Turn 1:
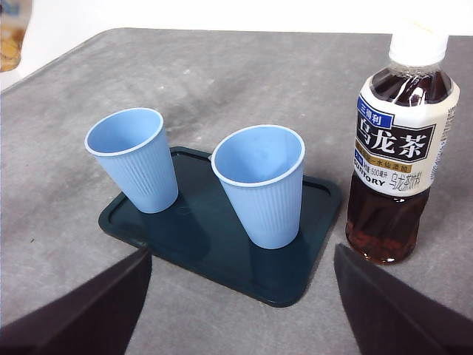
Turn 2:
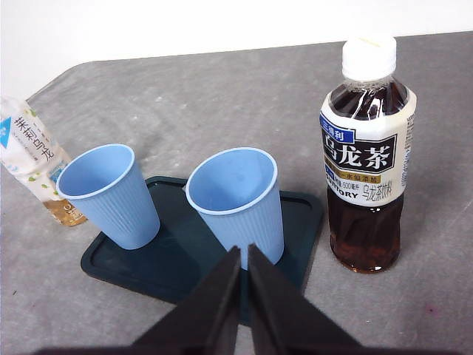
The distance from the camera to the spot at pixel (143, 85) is 75 centimeters.
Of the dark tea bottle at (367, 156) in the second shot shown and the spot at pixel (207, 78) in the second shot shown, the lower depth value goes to the dark tea bottle at (367, 156) in the second shot shown.
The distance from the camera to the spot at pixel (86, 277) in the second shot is 39 centimeters.
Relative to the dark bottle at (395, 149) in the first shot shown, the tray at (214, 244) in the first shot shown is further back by 14 centimeters.
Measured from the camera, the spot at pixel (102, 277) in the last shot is 38 centimeters away.
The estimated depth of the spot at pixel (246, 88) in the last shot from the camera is 63 centimeters.
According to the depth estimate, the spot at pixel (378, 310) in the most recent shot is 29 centimeters from the camera.
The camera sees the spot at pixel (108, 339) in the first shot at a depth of 9 centimeters.
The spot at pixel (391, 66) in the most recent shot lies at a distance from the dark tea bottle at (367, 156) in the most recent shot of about 6 centimeters.
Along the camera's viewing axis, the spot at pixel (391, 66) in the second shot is 20 centimeters out.
